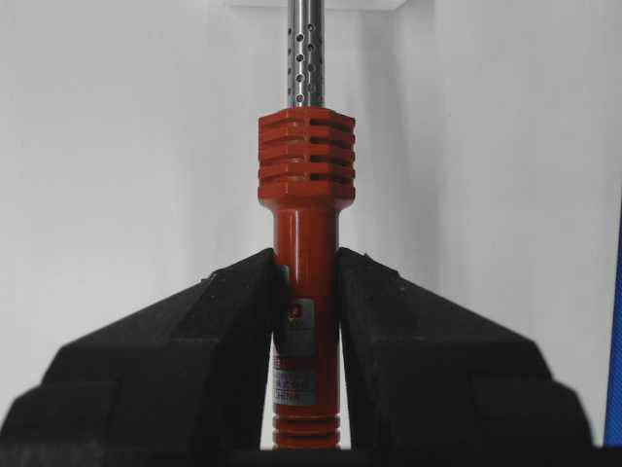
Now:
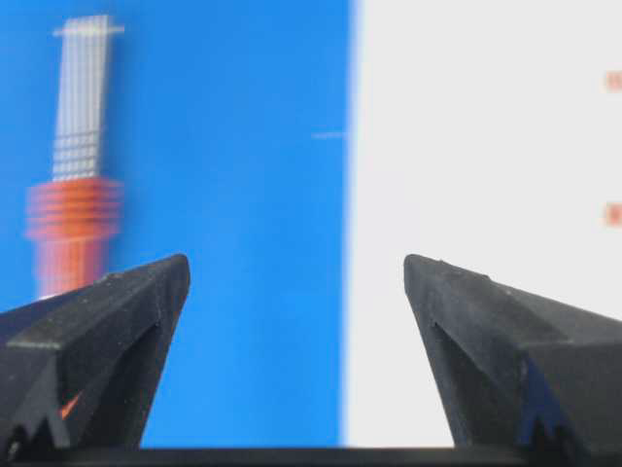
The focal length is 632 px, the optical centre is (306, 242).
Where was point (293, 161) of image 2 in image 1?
out of view
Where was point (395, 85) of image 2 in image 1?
out of view
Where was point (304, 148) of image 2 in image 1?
out of view
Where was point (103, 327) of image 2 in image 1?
on the gripper
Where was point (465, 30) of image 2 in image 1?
out of view
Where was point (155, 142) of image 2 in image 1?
out of view
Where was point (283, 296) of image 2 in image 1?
out of view
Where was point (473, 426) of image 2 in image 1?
on the gripper
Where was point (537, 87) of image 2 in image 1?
out of view
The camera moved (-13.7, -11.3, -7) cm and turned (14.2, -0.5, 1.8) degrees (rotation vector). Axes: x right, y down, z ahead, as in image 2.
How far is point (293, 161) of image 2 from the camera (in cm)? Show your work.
Match in image 1: out of view, so can't triangulate
Depth by eye ≈ 29.0 cm
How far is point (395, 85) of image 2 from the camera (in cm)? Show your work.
Match in image 1: out of view, so can't triangulate
Depth by eye ≈ 29.9 cm
